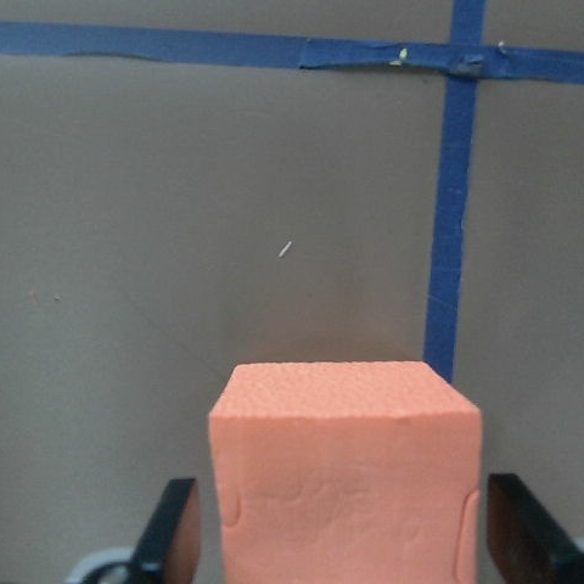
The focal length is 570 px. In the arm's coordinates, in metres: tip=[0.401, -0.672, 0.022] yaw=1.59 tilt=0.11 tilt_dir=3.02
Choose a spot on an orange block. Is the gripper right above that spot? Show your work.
Orange block: pixel (346, 461)
Spot straight below the gripper: (340, 497)
Error right in the image: about -0.002 m
Error up in the image: about 0.022 m
Image right, in the arm's axes = (cos(yaw), sin(yaw)) = (cos(1.59), sin(1.59)) = (-0.019, 1.000)
Image up, in the arm's axes = (-sin(yaw), cos(yaw)) = (-1.000, -0.019)
Move = error right * image right + error up * image up = -0.002 * (-0.019, 1.000) + 0.022 * (-1.000, -0.019) = (-0.022, -0.002) m
Goal = tip + move = (0.401, -0.672) + (-0.022, -0.002) = (0.379, -0.674) m
Distance to move = sqrt((-0.022)^2 + (-0.002)^2) = 0.022 m
Lined up (within 0.02 m)? 0.022 >= 0.02, so no
